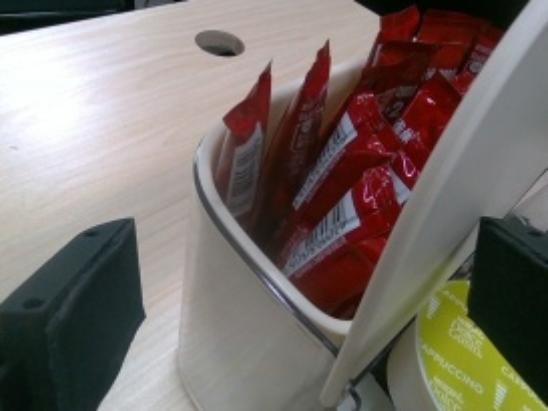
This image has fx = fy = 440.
Q: Determine whether the spot at pixel (241, 7) is positioned farther from the camera than the spot at pixel (378, 39). Reply YES or NO.
A: YES
Q: Determine whether the spot at pixel (416, 69) is positioned farther from the camera than the spot at pixel (522, 273). Reply YES or NO.
A: YES
Q: Determine whether the spot at pixel (354, 343) is positioned farther from the camera than the spot at pixel (312, 43). Reply YES or NO.
A: NO
Q: For the log: distance between the spot at pixel (378, 39) and the spot at pixel (416, 69)? Measure in meters. No need to be exact. Tell me briefly.
A: About 0.02 m, straight-line.
